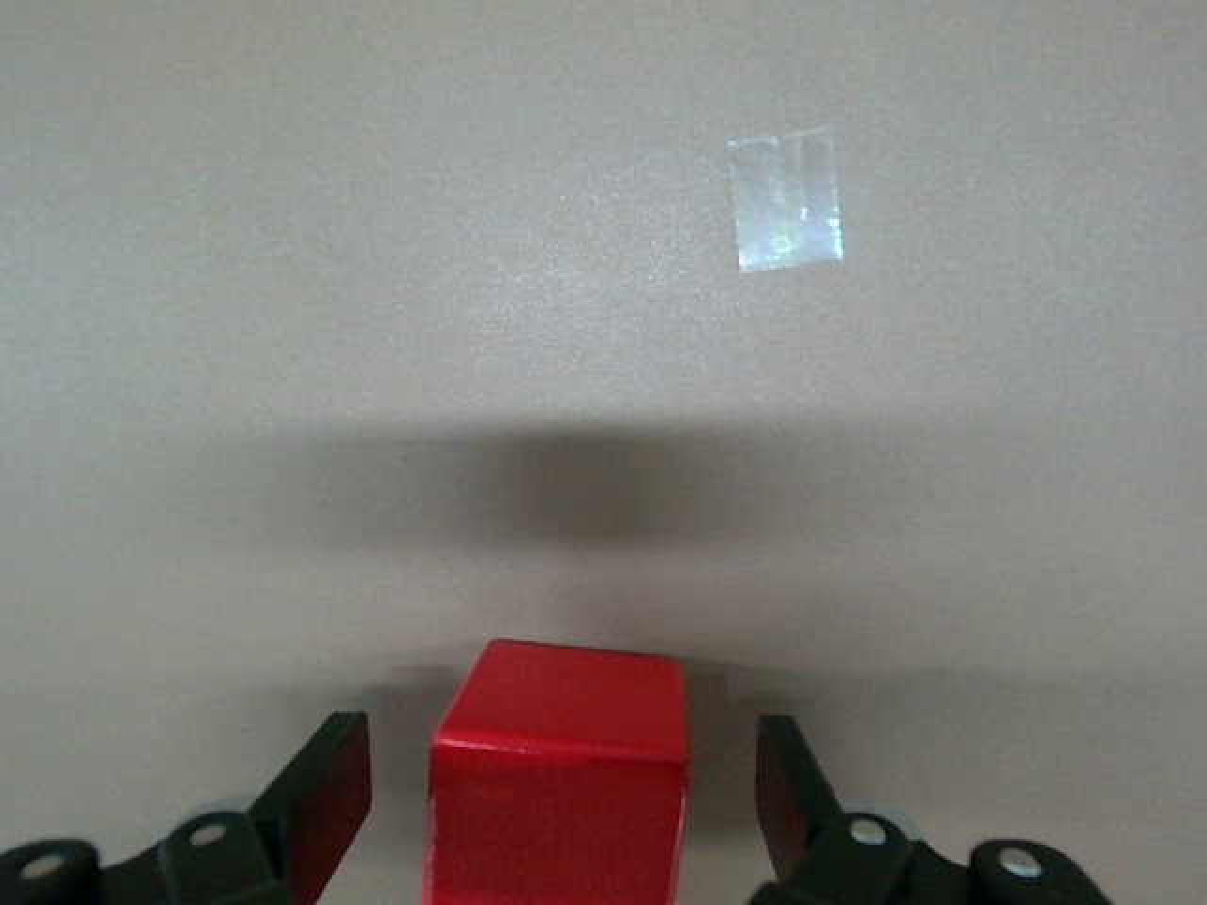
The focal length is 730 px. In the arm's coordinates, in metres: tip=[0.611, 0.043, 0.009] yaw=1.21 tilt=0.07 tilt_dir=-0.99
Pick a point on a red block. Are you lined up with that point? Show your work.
Red block: pixel (561, 773)
Where the gripper would land: (563, 736)
Offset right in the image ≈ 0.003 m
Offset up in the image ≈ 0.010 m (measured parallel to the ground, though from here the point appears below the landing spot)
Image right, in the arm's axes = (cos(yaw), sin(yaw)) = (cos(1.21), sin(1.21)) = (0.353, 0.936)
Image up, in the arm's axes = (-sin(yaw), cos(yaw)) = (-0.936, 0.353)
Move = offset right * image right + offset up * image up = 0.003 * (0.353, 0.936) + 0.010 * (-0.936, 0.353) = (-0.008, 0.006) m
Goal = tip + move = (0.611, 0.043) + (-0.008, 0.006) = (0.603, 0.049) m
Distance to move = sqrt((-0.008)^2 + 0.006^2) = 0.010 m
Lined up (within 0.02 m)? 0.010 < 0.02, so yes
